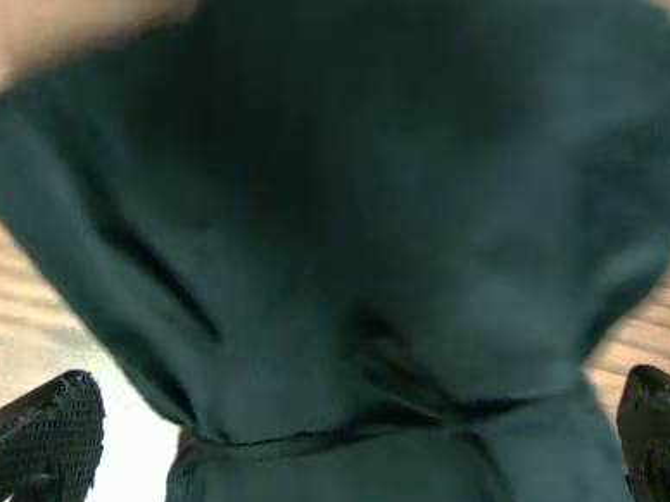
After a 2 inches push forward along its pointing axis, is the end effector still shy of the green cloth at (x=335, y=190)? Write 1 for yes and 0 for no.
1
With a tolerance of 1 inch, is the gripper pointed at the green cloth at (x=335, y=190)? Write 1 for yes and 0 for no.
1
